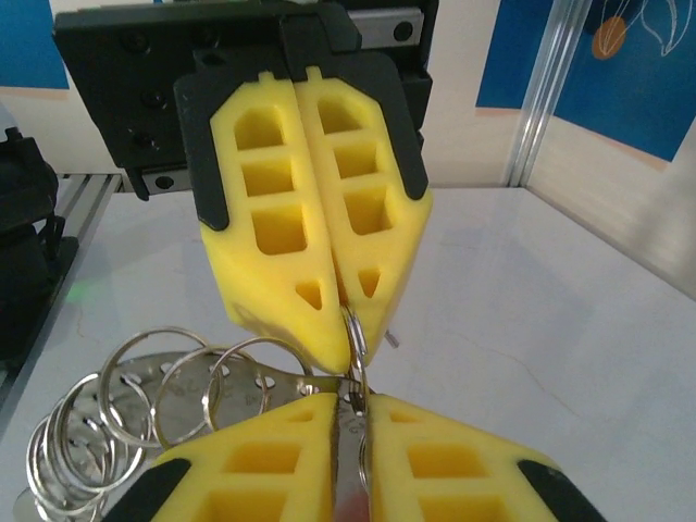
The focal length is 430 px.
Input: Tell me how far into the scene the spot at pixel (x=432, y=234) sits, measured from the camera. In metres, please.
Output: 0.605 m.
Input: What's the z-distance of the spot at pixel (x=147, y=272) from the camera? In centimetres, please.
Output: 45.7 cm.
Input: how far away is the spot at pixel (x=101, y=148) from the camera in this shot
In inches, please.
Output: 25.3 in.
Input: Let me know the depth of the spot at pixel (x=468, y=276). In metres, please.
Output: 0.516 m.
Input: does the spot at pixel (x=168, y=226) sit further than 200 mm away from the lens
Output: Yes.
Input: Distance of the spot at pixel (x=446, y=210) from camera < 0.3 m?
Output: No.
